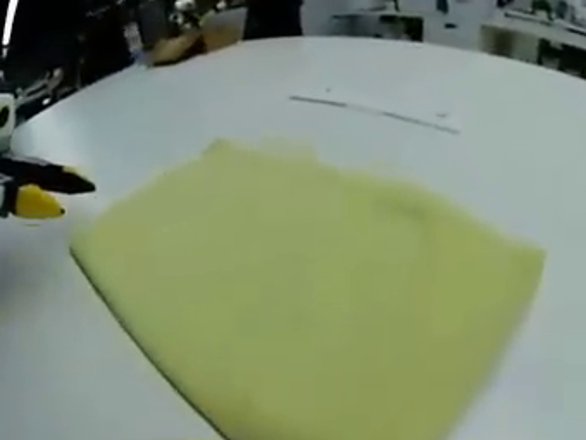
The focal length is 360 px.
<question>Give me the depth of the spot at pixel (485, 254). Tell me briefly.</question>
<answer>Maybe 22.2 centimetres.</answer>
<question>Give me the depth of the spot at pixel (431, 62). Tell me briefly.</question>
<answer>Maybe 72.0 centimetres.</answer>
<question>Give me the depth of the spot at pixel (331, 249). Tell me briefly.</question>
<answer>Maybe 25.0 centimetres.</answer>
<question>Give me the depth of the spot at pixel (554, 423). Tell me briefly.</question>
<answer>Maybe 12.3 centimetres.</answer>
